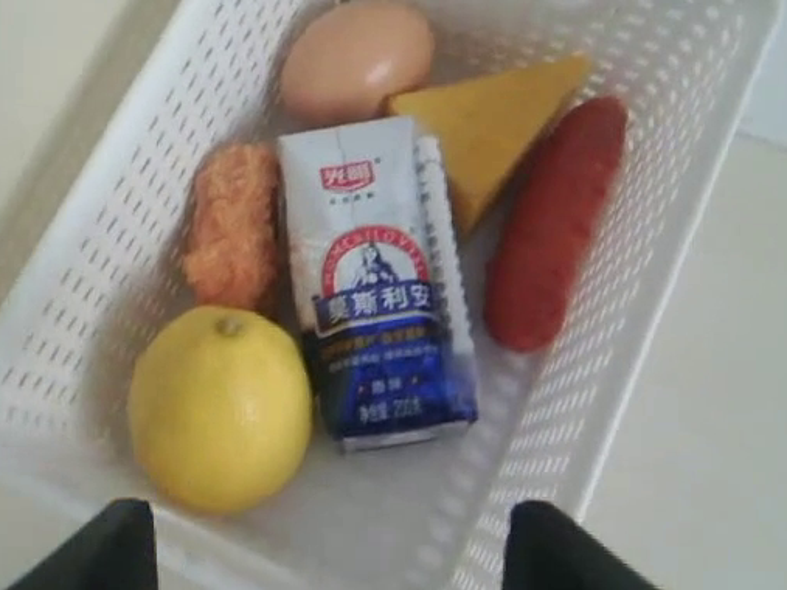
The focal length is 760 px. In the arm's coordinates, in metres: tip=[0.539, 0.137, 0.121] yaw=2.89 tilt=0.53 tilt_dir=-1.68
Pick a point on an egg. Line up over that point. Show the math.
Egg: at (367, 53)
Where the gripper would land: (355, 514)
Gap right in the picture ≈ 0.003 m
Gap up in the picture ≈ 0.150 m
Picture right, in the arm's axes = (cos(yaw), sin(yaw)) = (cos(2.89), sin(2.89)) = (-0.969, 0.249)
Picture up, in the arm's axes = (-sin(yaw), cos(yaw)) = (-0.249, -0.969)
Move = gap right · picture right + gap up · picture up = 0.003 · (-0.969, 0.249) + 0.150 · (-0.249, -0.969) = (-0.040, -0.145) m
Target = tip + move = (0.539, 0.137) + (-0.040, -0.145) = (0.499, -0.008) m
Distance to move = √((-0.040)² + (-0.145)²) = 0.150 m
Lined up to begin with (within 0.02 m)? 0.150 ≥ 0.02, so no
